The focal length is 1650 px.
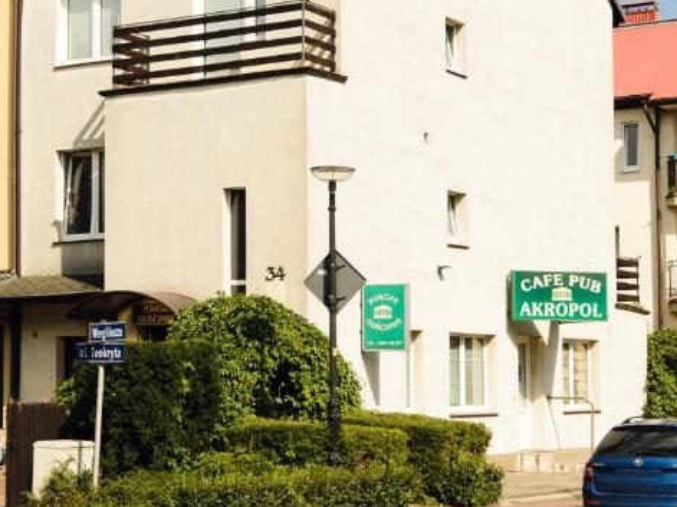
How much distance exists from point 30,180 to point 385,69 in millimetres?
6538

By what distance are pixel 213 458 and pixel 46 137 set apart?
981 cm

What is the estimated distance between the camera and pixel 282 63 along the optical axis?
2491 cm

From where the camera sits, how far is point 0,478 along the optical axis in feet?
81.0

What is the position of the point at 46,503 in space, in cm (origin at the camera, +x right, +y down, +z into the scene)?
(-316, 270, 1791)

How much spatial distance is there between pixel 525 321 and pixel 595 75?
270 inches

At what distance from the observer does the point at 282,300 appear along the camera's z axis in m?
23.6

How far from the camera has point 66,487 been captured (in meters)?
18.0

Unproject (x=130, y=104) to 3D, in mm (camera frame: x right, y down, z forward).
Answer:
(-3201, -2293, 25171)

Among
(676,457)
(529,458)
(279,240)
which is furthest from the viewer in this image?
(529,458)

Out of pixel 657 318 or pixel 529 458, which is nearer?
pixel 529 458

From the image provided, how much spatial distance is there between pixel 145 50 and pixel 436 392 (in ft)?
23.8

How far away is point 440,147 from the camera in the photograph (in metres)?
27.6

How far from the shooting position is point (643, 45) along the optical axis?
2037 inches

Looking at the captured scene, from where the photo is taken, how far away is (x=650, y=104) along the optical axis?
46.7 metres

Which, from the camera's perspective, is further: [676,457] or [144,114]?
[144,114]

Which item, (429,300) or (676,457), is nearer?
(676,457)

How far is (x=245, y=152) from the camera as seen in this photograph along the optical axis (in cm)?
2405

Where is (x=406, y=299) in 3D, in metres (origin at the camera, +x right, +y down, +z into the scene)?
(0.99, 0.67, 24.33)

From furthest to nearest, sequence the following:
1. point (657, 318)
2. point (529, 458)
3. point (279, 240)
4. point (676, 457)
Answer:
point (657, 318), point (529, 458), point (279, 240), point (676, 457)

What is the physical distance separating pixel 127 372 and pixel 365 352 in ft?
20.9

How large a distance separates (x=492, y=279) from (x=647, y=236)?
61.1 ft

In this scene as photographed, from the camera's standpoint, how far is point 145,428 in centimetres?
1912
